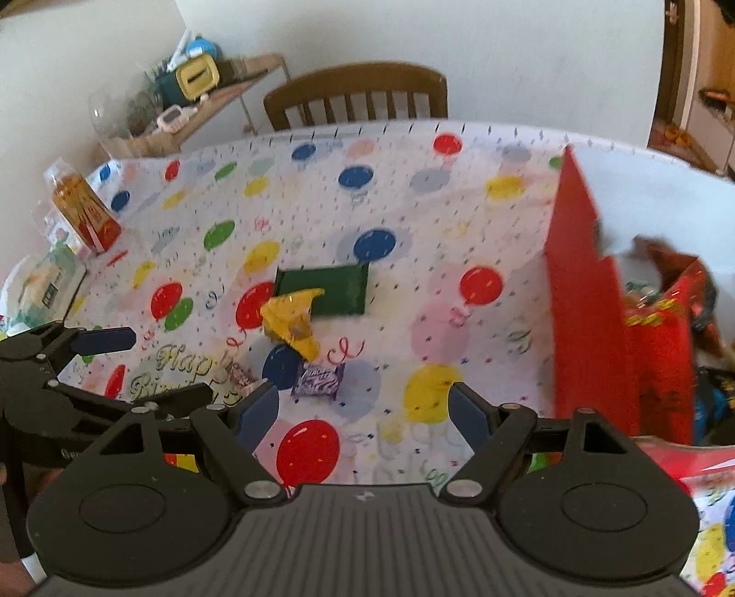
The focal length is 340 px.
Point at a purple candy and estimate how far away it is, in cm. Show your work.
Location: (319, 381)
Edge pixels: (318, 365), (318, 397)
Apparent span = 397 − 365 = 32 px
Actual span ≈ 2.3 cm
Depth = focal length × actual span ÷ apparent span = 340 × 2.3 ÷ 32 = 24.4 cm
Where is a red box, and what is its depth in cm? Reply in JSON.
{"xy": [588, 294], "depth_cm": 15.7}
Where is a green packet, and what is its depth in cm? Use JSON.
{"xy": [336, 290], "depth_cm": 27.8}
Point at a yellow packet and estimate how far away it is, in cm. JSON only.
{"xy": [290, 322], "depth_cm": 22.9}
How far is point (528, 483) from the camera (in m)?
0.054
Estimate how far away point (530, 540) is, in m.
0.040
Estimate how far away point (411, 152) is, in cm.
40.1
